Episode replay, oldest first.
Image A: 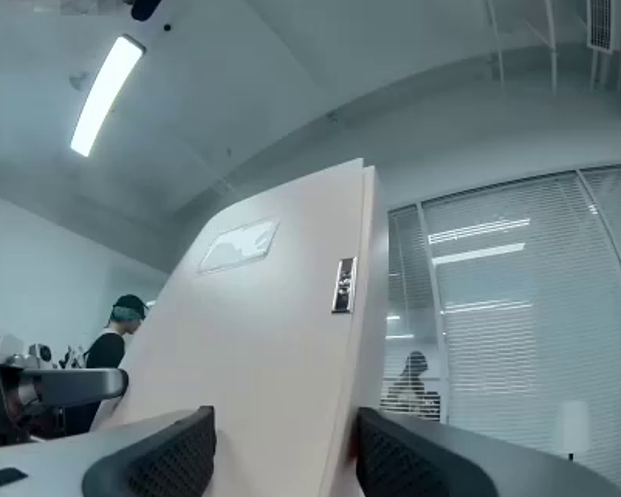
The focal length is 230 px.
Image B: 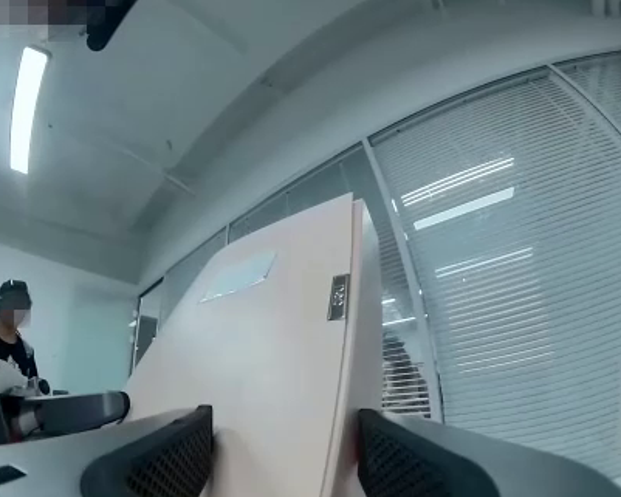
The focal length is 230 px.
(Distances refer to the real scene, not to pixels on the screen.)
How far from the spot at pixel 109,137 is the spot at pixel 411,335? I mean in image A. Around 3.3 m, point to point.
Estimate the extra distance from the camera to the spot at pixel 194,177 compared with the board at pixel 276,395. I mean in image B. 2.4 m, approximately.
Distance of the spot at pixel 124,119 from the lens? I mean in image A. Close to 1.9 m.
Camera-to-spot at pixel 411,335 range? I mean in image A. Estimated at 1.2 m.
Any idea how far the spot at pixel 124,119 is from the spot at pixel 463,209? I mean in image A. 3.0 m
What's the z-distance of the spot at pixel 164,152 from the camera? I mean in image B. The camera is 2.1 m from the spot at pixel 164,152.
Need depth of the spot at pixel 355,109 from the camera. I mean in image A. It's about 2.0 m away.
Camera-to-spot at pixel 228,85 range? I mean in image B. 1.7 m, roughly.
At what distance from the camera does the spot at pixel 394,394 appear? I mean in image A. Estimated at 1.0 m.
